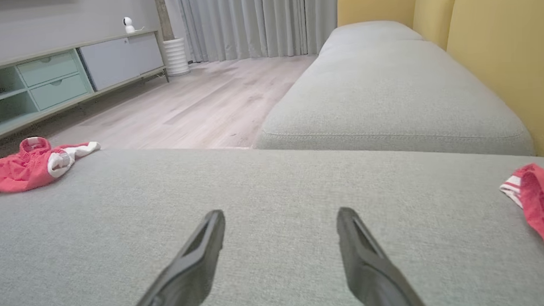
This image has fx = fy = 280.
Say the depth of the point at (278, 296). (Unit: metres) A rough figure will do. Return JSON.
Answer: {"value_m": 0.20}
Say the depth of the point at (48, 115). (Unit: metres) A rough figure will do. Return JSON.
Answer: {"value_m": 1.89}
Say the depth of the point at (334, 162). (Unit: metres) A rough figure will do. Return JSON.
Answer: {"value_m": 0.38}
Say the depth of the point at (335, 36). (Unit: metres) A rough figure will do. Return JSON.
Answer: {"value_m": 2.04}
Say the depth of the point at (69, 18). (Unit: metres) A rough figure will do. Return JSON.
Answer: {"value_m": 2.36}
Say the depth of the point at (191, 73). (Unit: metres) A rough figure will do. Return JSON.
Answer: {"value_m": 3.40}
